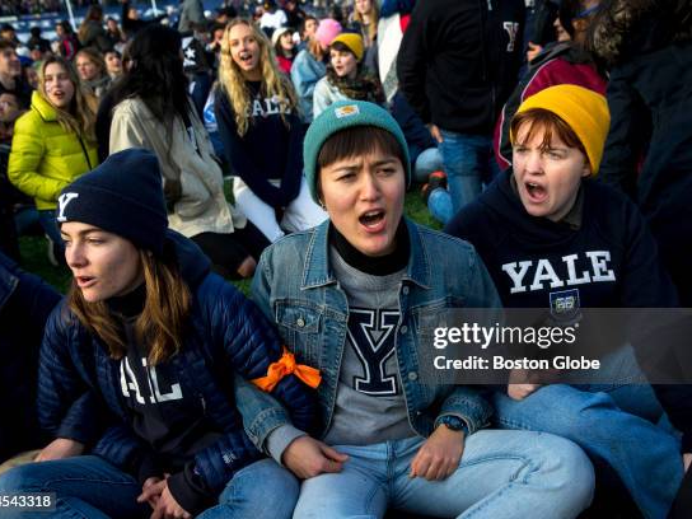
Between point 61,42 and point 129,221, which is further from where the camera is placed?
point 61,42

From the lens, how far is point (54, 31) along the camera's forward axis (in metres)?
21.8

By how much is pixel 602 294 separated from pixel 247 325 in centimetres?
134

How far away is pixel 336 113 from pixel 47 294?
142 cm

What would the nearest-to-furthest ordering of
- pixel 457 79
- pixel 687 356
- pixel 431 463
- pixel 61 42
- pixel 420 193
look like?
pixel 431 463
pixel 687 356
pixel 457 79
pixel 420 193
pixel 61 42

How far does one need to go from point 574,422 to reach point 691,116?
1.27 meters

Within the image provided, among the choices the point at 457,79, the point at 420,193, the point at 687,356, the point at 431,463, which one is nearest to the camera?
the point at 431,463

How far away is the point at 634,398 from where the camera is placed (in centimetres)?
245

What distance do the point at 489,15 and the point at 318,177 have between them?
2724mm

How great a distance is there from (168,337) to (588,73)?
249 cm

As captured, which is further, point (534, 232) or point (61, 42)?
point (61, 42)

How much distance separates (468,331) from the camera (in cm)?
226

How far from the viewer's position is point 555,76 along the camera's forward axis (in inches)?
125

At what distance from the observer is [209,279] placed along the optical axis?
2.28 metres

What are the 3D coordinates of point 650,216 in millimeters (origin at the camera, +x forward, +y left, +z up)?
(2694, -1262, 177)

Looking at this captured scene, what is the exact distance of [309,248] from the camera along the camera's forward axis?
87.1 inches

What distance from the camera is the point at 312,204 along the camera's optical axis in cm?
524

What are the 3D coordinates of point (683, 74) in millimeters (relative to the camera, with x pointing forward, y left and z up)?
(2475, -1286, 705)

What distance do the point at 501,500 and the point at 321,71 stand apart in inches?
265

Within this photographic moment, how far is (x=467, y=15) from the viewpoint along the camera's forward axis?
426 cm

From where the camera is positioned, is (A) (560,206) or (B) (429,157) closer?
(A) (560,206)

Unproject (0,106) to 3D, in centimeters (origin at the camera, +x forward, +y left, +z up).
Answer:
(667, 353, 157)

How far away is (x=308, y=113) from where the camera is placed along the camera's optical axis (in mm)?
7615
